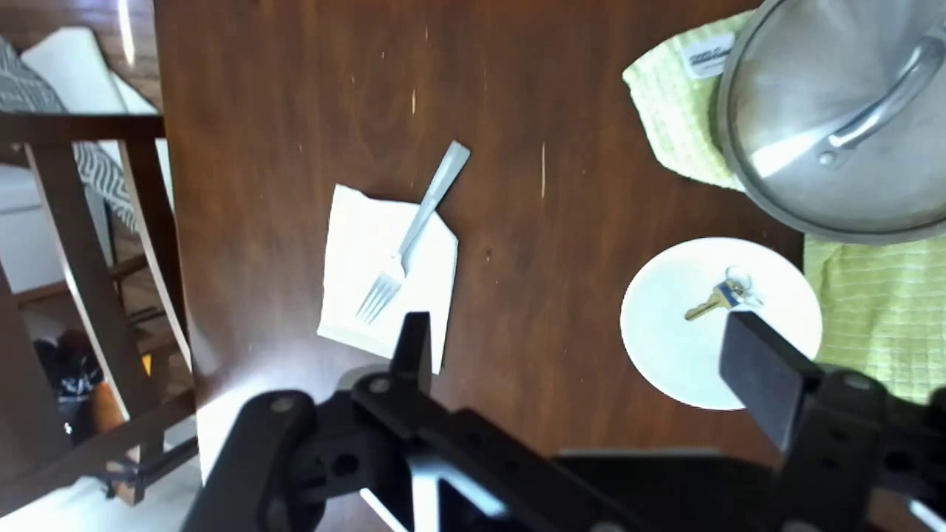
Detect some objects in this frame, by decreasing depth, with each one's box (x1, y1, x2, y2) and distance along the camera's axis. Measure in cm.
wooden chair: [0, 113, 197, 516], 67.9 cm
silver fork: [356, 141, 470, 324], 54.2 cm
white paper napkin: [317, 185, 458, 373], 54.0 cm
white plate: [620, 238, 822, 410], 43.8 cm
brass key: [684, 280, 744, 321], 41.8 cm
green cloth towel: [623, 13, 946, 403], 38.1 cm
metal pot lid: [718, 0, 946, 244], 35.5 cm

